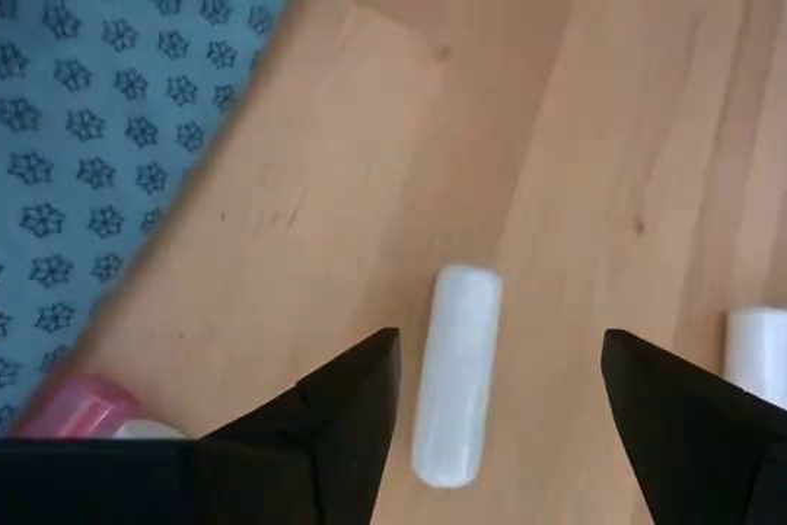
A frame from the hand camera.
In real life, the single white roll is about 0.09 m long.
The single white roll is roughly 0.03 m across.
